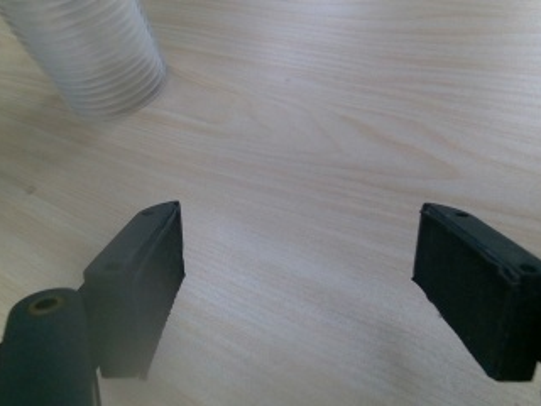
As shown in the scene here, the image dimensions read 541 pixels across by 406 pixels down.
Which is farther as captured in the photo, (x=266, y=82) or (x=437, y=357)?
(x=266, y=82)

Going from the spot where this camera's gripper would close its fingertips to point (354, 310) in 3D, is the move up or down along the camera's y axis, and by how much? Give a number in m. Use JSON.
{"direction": "down", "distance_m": 0.034}

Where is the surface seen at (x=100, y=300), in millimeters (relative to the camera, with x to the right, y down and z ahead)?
(-31, 18, 67)

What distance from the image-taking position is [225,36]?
26.5cm

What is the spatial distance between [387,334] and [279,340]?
39 mm

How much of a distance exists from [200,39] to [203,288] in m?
0.194

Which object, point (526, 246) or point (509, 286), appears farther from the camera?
point (526, 246)

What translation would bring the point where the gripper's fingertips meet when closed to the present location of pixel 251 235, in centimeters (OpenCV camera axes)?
(-1.6, 0.8, 5.3)

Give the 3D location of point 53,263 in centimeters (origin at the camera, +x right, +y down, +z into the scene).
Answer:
(-10.3, 2.9, 17.2)

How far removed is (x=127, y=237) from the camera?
3.16 inches

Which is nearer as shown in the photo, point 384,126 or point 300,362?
point 300,362

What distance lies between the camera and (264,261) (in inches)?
6.18

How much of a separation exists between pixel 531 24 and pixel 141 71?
0.780ft

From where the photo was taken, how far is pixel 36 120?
24.1 cm

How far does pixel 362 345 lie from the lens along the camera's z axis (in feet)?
0.433

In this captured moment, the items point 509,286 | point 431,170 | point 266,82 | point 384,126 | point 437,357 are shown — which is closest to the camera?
point 509,286

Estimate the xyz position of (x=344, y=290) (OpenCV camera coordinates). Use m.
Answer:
(0.029, 0.034, 0.144)

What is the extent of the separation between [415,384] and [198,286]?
0.290ft

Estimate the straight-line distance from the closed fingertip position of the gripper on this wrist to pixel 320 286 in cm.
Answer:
4.5

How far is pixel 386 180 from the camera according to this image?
17.2 cm

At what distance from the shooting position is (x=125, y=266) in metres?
0.069

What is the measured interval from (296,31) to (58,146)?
174mm

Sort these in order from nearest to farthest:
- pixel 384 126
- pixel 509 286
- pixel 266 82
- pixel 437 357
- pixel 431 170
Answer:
1. pixel 509 286
2. pixel 437 357
3. pixel 431 170
4. pixel 384 126
5. pixel 266 82

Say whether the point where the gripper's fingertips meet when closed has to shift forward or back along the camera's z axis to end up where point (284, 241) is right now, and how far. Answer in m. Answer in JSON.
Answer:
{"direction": "forward", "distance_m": 0.049}

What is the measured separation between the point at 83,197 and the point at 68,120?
0.072 meters

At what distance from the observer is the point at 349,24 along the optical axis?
0.250 metres

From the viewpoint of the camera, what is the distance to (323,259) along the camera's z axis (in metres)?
0.153
